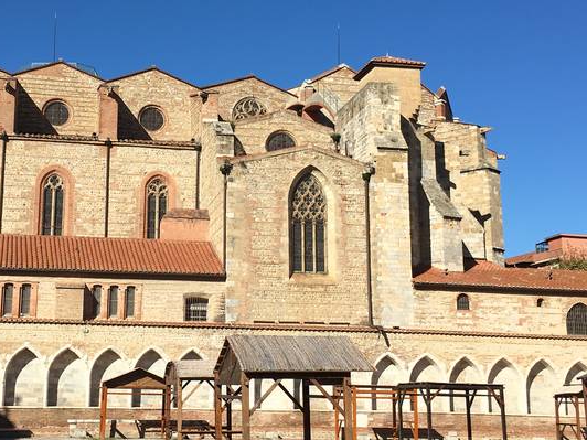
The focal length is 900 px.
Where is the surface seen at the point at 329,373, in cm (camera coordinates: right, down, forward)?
(85, 367, 2180)

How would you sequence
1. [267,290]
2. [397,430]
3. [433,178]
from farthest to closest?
[433,178] → [267,290] → [397,430]

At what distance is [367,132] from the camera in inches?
1634

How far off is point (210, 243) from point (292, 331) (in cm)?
635

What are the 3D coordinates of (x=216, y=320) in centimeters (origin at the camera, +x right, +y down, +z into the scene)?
(-309, 405, 3634)

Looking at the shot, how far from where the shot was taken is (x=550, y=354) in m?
38.8

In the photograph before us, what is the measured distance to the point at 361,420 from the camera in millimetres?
35557

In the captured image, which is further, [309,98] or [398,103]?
[309,98]

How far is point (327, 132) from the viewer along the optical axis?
4602cm

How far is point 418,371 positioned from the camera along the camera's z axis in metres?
37.5

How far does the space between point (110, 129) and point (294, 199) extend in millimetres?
10967

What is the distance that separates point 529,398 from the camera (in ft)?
126

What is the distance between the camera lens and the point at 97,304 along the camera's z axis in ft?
116

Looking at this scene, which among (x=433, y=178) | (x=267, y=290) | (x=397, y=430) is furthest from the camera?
(x=433, y=178)

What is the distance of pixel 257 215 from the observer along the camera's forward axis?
38162mm

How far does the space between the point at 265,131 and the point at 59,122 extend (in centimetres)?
1105

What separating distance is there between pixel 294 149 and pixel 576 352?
47.6 ft

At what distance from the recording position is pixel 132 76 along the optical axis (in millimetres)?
48194

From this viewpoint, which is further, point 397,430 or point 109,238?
point 109,238

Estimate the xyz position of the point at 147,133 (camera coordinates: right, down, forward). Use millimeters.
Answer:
(-7748, -4575, 47498)

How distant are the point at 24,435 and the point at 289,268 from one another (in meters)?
12.9

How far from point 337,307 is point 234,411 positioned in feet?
22.5
